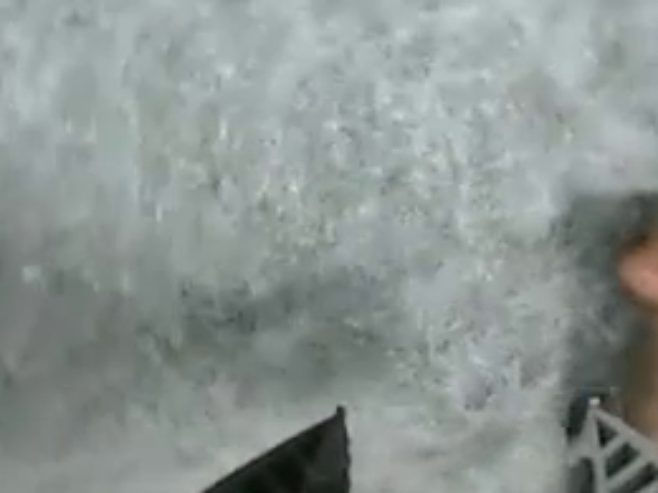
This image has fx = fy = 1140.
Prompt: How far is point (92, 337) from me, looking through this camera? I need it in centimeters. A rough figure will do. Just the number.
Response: 16

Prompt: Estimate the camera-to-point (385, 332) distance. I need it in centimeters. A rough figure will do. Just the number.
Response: 15

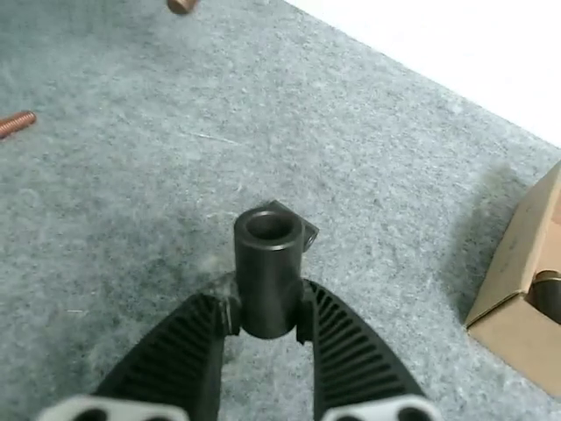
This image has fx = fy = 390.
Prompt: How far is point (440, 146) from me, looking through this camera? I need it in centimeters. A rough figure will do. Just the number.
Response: 35

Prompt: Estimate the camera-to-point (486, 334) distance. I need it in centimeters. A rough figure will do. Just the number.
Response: 23

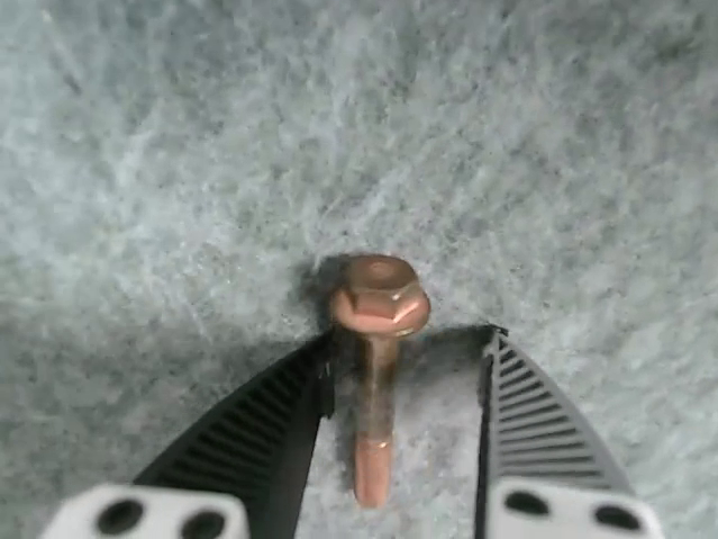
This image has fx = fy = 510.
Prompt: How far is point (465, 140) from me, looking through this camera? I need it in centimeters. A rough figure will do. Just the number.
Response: 9

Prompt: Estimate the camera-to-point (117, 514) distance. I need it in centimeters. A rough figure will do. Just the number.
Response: 7

